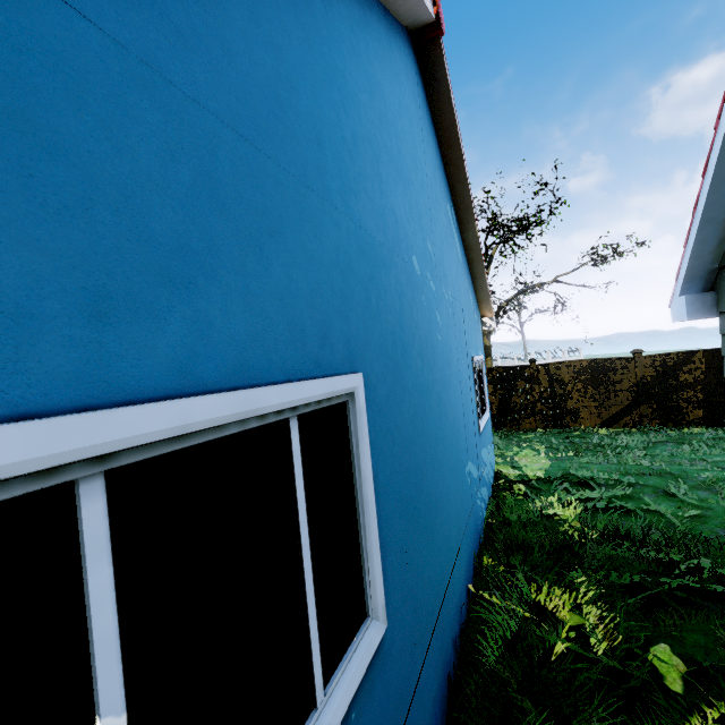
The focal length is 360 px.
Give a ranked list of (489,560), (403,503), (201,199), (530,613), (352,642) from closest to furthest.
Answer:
(201,199)
(352,642)
(403,503)
(530,613)
(489,560)

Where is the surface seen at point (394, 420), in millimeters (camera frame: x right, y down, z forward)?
(223, 402, 2500)

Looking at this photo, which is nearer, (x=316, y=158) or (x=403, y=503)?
(x=316, y=158)

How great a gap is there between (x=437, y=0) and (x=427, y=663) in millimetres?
6357

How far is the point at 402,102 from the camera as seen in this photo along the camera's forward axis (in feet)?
11.7

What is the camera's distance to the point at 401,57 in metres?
3.70

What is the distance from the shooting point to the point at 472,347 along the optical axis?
273 inches

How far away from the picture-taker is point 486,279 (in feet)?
25.7

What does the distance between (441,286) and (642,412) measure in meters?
11.0

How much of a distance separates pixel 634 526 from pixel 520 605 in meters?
2.75

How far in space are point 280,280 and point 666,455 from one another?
1047cm

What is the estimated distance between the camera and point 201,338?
41.3 inches

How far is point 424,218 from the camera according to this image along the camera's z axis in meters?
3.98

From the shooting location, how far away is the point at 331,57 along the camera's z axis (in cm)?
208

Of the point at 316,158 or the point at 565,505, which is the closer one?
the point at 316,158

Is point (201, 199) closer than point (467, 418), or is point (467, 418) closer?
point (201, 199)

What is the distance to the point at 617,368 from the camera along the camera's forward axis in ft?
39.1

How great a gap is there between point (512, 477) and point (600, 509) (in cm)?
208

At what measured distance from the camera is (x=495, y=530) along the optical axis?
5.68 m

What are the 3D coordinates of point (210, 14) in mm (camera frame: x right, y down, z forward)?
(-506, -1157, 1204)

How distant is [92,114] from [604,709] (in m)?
4.80

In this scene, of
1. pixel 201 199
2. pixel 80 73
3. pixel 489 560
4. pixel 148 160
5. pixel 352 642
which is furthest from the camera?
pixel 489 560

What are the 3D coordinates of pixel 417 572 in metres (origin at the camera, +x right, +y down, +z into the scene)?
(0.40, 1.53, 2.64)
